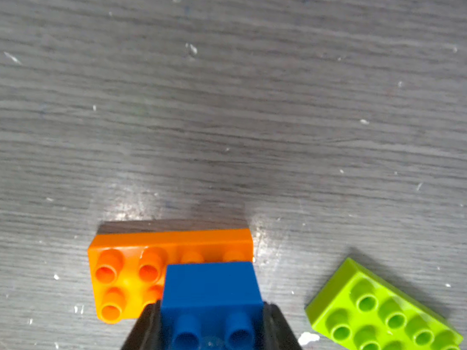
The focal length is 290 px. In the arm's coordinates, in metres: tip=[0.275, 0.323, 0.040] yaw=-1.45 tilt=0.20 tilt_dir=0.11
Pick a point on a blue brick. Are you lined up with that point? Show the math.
Blue brick: at (209, 286)
Going straight down, the gripper lands at: (222, 317)
Gap right in the image ~ -0.005 m
Gap up in the image ~ 0.011 m
Image right, in the arm's axes = (cos(yaw), sin(yaw)) = (cos(-1.45), sin(-1.45)) = (0.121, -0.993)
Image up, in the arm's axes = (-sin(yaw), cos(yaw)) = (0.993, 0.121)
Move = gap right * image right + gap up * image up = -0.005 * (0.121, -0.993) + 0.011 * (0.993, 0.121) = (0.010, 0.006) m
New position = tip + move = (0.275, 0.323) + (0.010, 0.006) = (0.285, 0.329) m
Length of the move = sqrt(0.010**2 + 0.006**2) = 0.012 m
Lined up (within 0.02 m)? 0.012 < 0.02, so yes
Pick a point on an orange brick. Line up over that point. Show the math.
Orange brick: at (124, 273)
Going straight down, the gripper lands at: (222, 317)
Gap right in the image ~ -0.038 m
Gap up in the image ~ 0.004 m
Image right, in the arm's axes = (cos(yaw), sin(yaw)) = (cos(-1.45), sin(-1.45)) = (0.121, -0.993)
Image up, in the arm's axes = (-sin(yaw), cos(yaw)) = (0.993, 0.121)
Move = gap right * image right + gap up * image up = -0.038 * (0.121, -0.993) + 0.004 * (0.993, 0.121) = (-0.001, 0.038) m
New position = tip + move = (0.275, 0.323) + (-0.001, 0.038) = (0.274, 0.361) m
Length of the move = sqrt((-0.001)**2 + 0.038**2) = 0.038 m
Lined up before moving (within 0.02 m)? 0.038 >= 0.02, so no
